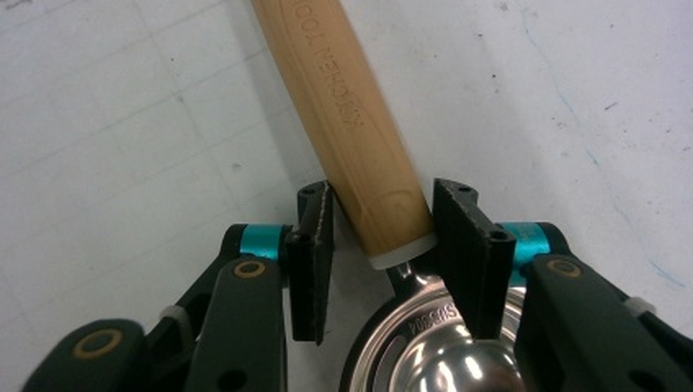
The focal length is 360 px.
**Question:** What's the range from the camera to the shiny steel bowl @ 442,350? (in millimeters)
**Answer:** 100

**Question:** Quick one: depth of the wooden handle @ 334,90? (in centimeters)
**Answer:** 9.6

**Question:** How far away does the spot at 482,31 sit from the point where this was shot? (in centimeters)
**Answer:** 11.3

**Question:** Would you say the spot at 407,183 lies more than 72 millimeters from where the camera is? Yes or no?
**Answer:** yes

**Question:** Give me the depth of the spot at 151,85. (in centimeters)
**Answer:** 10.7

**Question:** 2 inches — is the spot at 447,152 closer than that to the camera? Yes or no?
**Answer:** no

